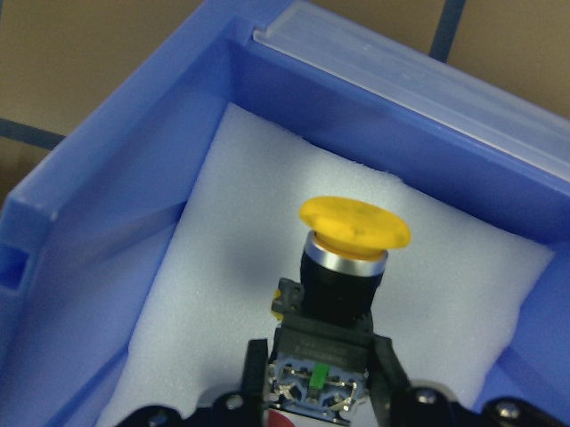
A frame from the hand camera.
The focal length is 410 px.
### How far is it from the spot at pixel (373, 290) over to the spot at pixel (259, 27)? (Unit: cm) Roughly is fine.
It comes to 11cm.

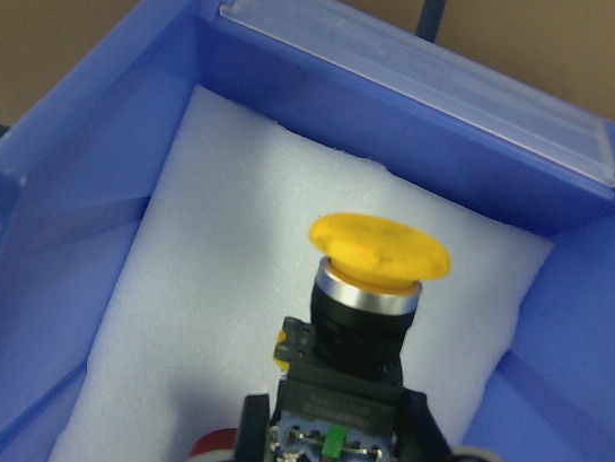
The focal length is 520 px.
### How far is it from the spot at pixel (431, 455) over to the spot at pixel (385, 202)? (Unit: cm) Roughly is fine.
It comes to 14cm.

